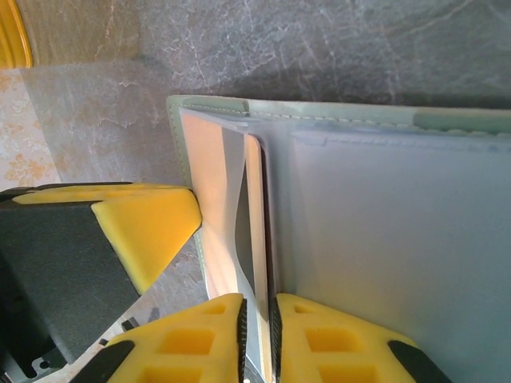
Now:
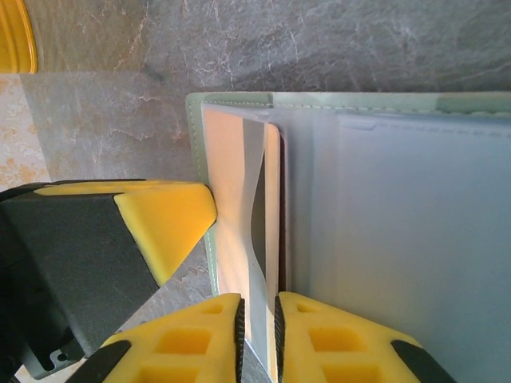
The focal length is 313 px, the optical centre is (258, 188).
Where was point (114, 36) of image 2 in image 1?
[91, 21]
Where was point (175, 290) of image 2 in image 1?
[171, 275]
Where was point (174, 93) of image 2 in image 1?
[148, 76]
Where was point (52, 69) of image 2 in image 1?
[45, 61]
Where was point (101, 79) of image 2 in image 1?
[85, 67]
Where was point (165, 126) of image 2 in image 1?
[144, 111]
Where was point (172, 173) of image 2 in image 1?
[156, 159]
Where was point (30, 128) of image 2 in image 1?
[36, 123]
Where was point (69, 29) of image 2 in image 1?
[52, 18]
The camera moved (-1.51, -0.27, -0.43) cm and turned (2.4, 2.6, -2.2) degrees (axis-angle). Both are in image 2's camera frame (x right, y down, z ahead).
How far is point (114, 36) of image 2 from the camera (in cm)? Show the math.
Match in image 1: (91, 21)
Lens distortion: small
Without the rotation = (91, 21) rotated by (-2.4, -2.6, 2.2) degrees = (83, 27)
Shift in x = 83 - 114 = -31 px
Pixels from centre = 83 - 258 = -175 px
Depth = (focal length × move right - pixels from centre × move ahead) / shift = (313 × (-1.51) - (-175) × (-0.43)) / (-31) = (-472.63 - 75.25) / (-31) = -547.88 / (-31) = 17.7 cm
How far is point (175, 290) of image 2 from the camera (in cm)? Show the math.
Match in image 1: (171, 275)
Lens distortion: small
Without the rotation = (171, 275) rotated by (-2.4, -2.6, 2.2) degrees = (151, 287)
Shift in x = 151 - 175 = -24 px
Pixels from centre = 151 - 258 = -107 px
Depth = (focal length × move right - pixels from centre × move ahead) / shift = (313 × (-1.51) - (-107) × (-0.43)) / (-24) = (-472.63 - 46.01) / (-24) = -518.64 / (-24) = 21.6 cm
